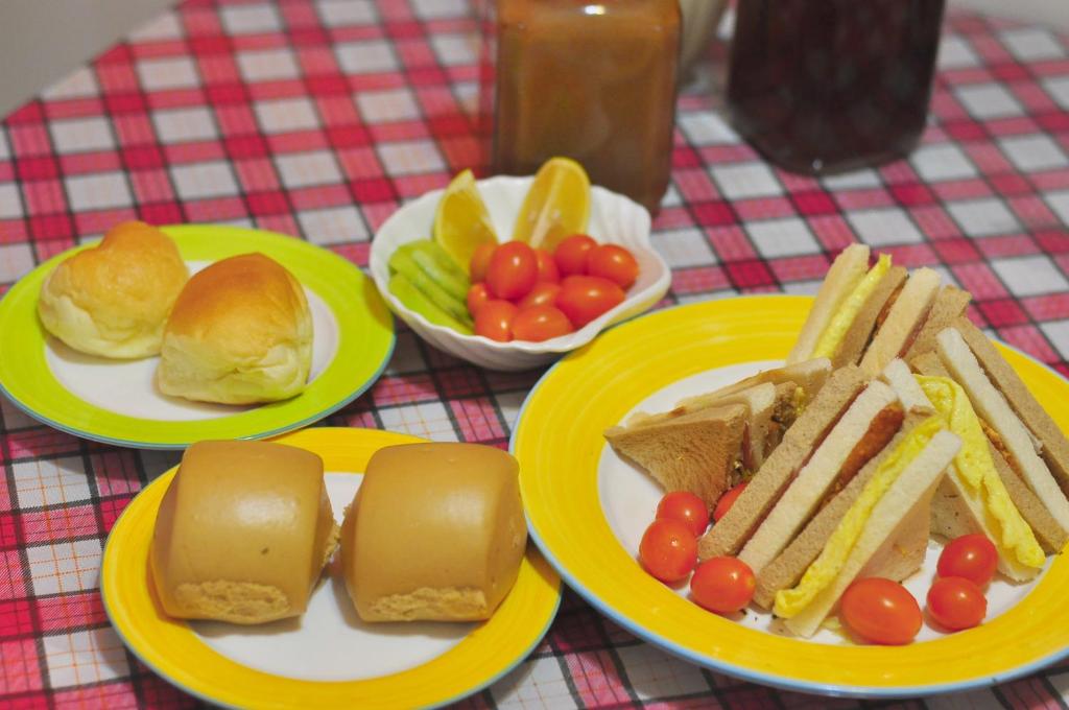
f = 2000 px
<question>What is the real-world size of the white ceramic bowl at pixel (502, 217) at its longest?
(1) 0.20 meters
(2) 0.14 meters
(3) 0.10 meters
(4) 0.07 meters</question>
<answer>2</answer>
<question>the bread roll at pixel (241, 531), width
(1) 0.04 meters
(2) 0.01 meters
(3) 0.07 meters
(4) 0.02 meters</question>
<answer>3</answer>
